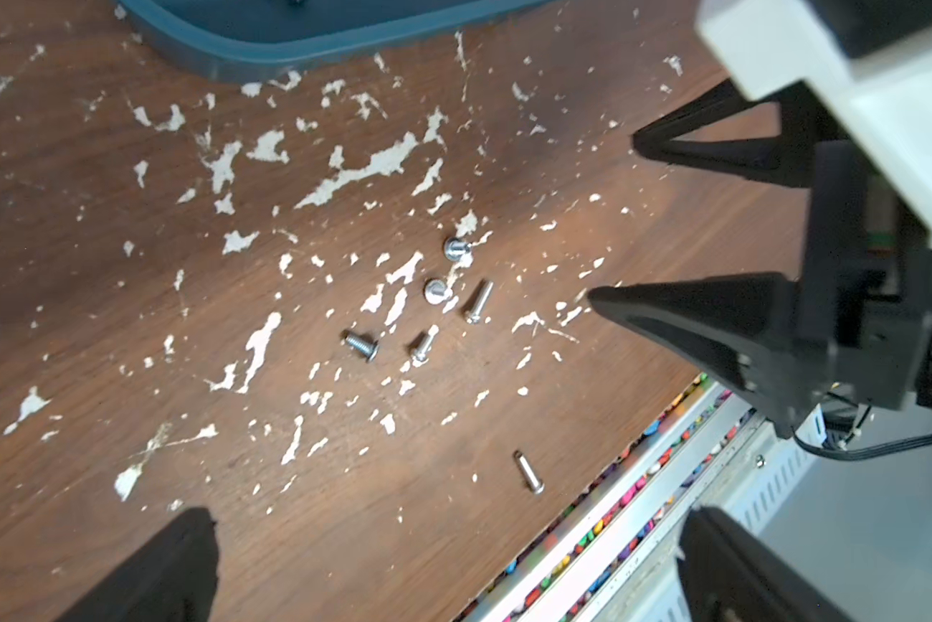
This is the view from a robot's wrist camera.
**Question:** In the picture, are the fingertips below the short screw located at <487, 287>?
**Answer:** Yes

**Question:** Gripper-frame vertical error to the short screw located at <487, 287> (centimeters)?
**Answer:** Down: 4.2 cm

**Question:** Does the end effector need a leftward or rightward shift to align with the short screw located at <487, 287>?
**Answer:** Right

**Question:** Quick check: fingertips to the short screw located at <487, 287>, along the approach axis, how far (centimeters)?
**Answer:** 16.4 cm

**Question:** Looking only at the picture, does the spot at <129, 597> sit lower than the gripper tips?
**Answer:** Yes

